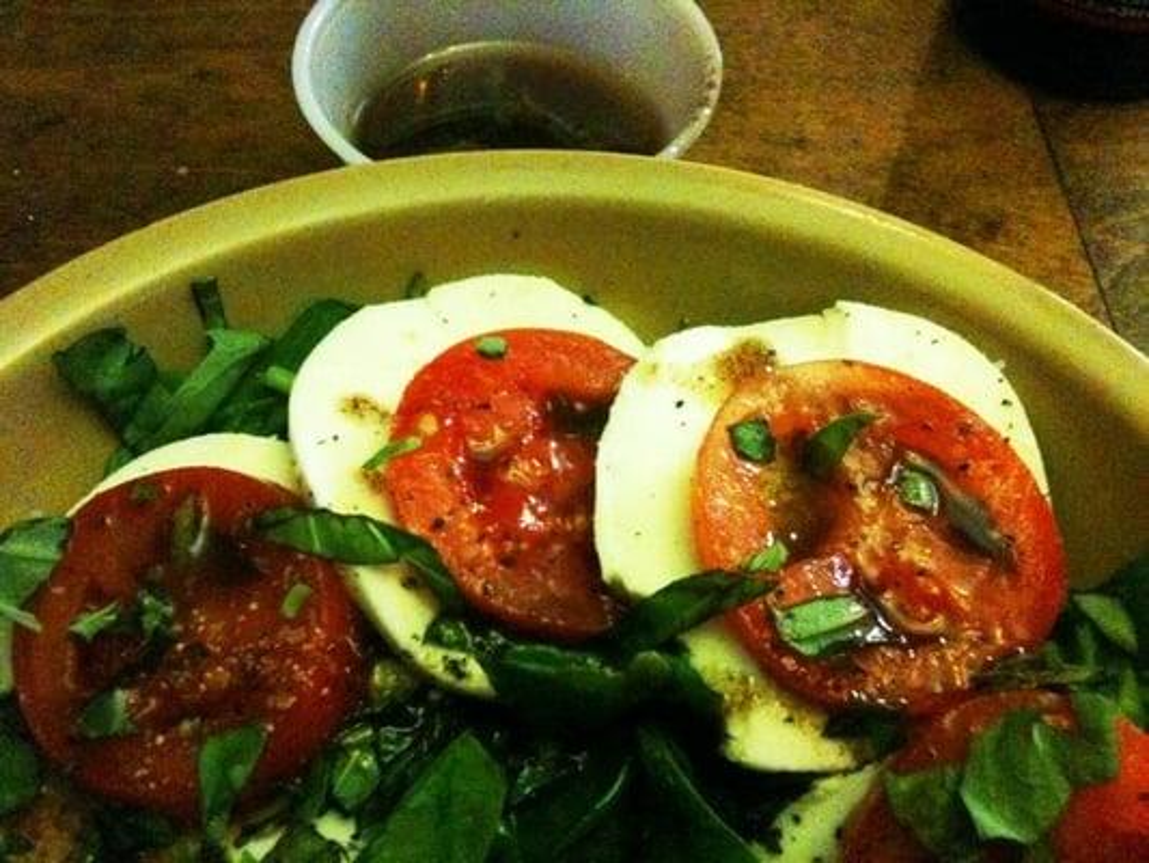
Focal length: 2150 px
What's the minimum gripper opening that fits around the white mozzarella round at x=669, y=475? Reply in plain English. 6.8 cm, roughly.
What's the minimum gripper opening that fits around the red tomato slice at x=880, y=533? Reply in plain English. 5.8 cm, roughly.
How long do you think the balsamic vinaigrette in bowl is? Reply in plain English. 5.6 cm.
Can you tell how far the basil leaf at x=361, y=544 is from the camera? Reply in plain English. Maybe 32.1 cm.
